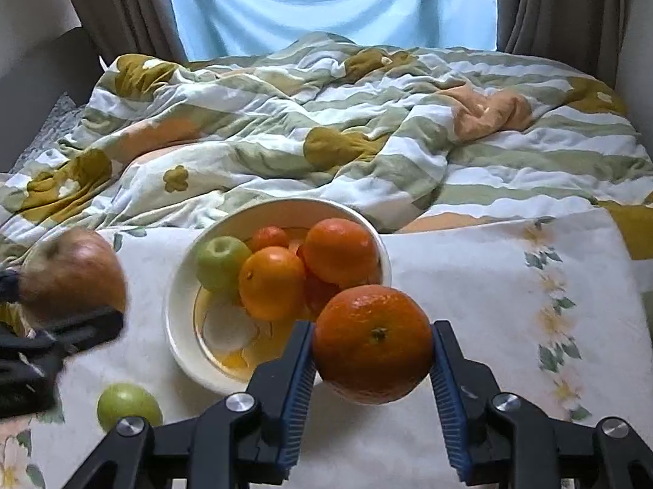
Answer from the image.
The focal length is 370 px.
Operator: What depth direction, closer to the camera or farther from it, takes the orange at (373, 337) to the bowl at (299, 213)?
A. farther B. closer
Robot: A
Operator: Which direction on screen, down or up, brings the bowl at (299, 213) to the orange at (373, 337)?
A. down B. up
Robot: A
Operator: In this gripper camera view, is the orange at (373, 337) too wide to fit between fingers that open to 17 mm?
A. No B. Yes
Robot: B
